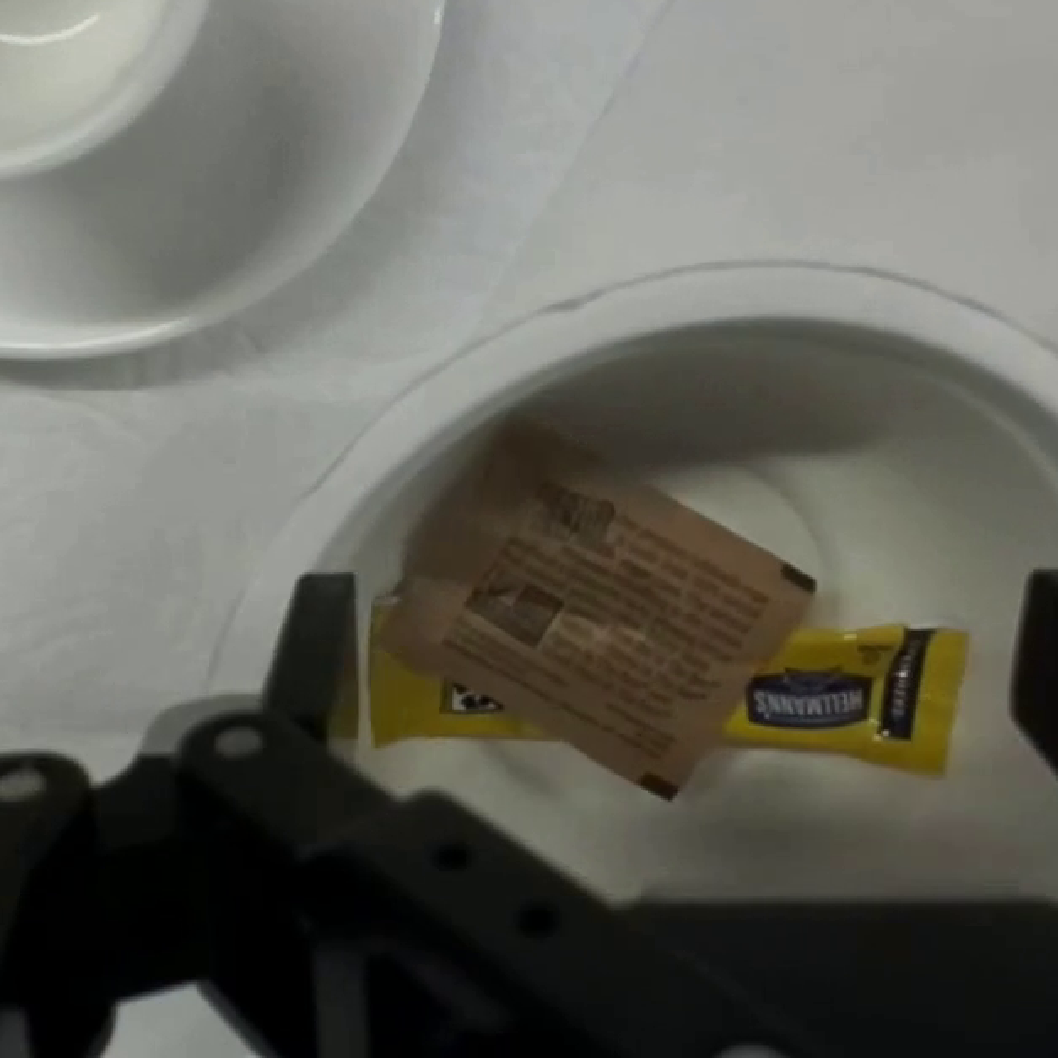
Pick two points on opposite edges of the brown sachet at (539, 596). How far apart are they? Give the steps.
Physical span: about 6.6 cm
Edge pixels: (417, 529), (740, 706)
Apparent span = sqrt((740 - 417)^2 + (706 - 529)^2) = 368 px
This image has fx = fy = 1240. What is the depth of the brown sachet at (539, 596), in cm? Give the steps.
Depth = focal length * physical span / apparent span = 1240 * 6.6 / 368 = 22.2 cm
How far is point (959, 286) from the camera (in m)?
0.217
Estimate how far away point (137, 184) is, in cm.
19.1
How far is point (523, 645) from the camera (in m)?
0.220
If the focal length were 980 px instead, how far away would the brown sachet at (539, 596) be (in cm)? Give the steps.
Depth = focal length * physical span / apparent span = 980 * 6.6 / 368 = 17.6 cm
